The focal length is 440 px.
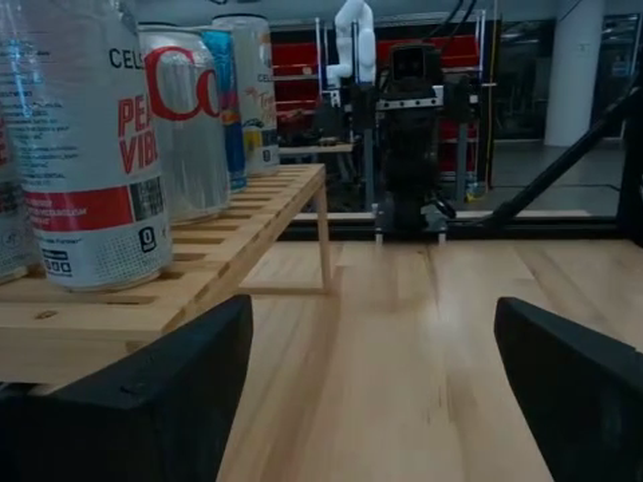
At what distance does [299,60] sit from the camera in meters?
4.410

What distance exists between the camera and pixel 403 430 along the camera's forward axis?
0.329m

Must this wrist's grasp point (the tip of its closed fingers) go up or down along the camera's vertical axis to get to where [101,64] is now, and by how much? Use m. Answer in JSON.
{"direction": "up", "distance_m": 0.090}

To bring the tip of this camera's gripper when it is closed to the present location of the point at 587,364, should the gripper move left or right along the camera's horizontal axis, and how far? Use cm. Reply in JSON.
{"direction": "right", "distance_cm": 3.0}

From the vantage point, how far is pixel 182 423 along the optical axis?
0.069 metres

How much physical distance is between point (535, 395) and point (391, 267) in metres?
0.559

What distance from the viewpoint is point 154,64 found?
0.263 metres

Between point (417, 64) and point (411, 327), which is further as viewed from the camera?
point (417, 64)

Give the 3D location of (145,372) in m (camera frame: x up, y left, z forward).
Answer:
(-0.020, 0.026, 0.066)

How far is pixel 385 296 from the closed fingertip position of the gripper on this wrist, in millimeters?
450

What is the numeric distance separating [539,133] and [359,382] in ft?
19.273

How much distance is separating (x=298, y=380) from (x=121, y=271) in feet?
0.785

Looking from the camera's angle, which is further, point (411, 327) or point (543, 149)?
point (543, 149)

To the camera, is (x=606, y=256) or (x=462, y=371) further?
(x=606, y=256)

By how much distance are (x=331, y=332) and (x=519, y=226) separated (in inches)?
17.09

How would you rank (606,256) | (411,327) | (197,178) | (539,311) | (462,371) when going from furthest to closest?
(606,256), (411,327), (462,371), (197,178), (539,311)

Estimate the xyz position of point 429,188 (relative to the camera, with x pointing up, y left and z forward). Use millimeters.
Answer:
(91, -185, 735)

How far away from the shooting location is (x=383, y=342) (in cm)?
45.1

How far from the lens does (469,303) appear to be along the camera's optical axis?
517mm

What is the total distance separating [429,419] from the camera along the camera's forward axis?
33.8 centimetres

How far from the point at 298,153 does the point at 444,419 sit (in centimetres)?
258.6

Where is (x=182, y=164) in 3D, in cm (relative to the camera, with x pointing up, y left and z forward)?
(5.0, 8.9, 28.4)

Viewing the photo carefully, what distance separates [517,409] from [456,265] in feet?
1.022

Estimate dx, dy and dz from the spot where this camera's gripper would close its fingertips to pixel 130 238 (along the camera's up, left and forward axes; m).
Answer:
(0.021, 0.101, 0.088)

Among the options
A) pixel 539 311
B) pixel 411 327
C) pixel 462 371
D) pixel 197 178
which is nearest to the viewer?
pixel 539 311

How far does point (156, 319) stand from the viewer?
173 mm

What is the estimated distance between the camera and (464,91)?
20.64 inches
